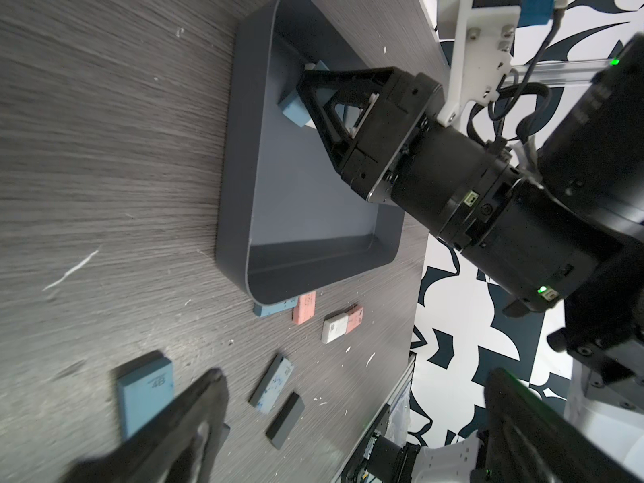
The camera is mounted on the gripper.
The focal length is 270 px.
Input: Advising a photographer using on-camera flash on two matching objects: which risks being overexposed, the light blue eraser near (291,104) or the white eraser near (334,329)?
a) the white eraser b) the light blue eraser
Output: b)
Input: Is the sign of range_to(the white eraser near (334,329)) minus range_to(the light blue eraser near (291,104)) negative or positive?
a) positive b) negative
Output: a)
